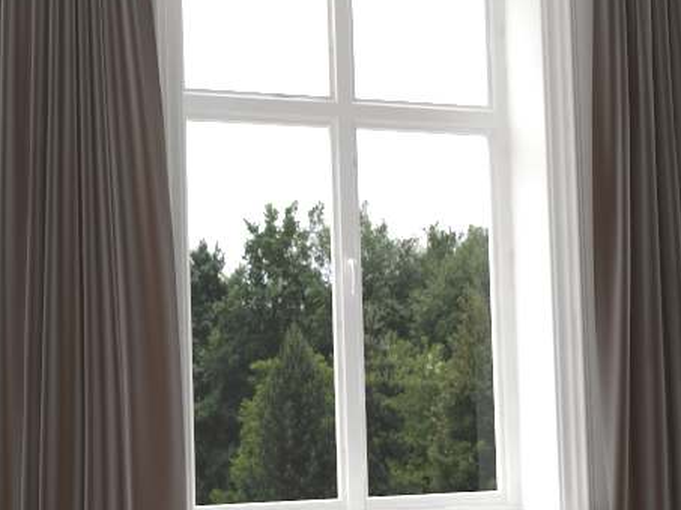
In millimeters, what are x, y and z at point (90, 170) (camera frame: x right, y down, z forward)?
(-644, -215, 3555)

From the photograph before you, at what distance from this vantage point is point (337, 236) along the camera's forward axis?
4.21 m

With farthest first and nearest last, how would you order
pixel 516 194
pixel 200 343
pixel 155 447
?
1. pixel 516 194
2. pixel 200 343
3. pixel 155 447

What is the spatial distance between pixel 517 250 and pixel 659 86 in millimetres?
679

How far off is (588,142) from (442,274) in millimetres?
629

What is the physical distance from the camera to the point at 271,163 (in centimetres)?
420

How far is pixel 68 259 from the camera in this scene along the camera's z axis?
3.51m

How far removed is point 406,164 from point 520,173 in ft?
1.21

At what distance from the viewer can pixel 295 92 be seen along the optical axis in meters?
4.26

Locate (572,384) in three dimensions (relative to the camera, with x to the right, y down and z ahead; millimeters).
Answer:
(705, 392, 4010)

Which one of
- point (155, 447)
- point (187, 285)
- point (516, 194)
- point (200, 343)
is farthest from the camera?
point (516, 194)

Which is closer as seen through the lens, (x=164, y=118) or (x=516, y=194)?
(x=164, y=118)

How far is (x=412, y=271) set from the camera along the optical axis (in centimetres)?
429

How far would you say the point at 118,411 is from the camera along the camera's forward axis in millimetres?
3457

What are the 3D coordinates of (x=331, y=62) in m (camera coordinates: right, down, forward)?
(-0.02, -0.60, 4.29)

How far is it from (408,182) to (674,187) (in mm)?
851

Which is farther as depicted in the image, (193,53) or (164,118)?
(193,53)

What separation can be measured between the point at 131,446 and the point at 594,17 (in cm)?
190

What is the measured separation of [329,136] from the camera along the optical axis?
425 centimetres

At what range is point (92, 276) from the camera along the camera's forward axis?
11.5 feet

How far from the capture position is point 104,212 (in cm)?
354

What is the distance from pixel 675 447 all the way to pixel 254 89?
170cm

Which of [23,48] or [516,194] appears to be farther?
[516,194]
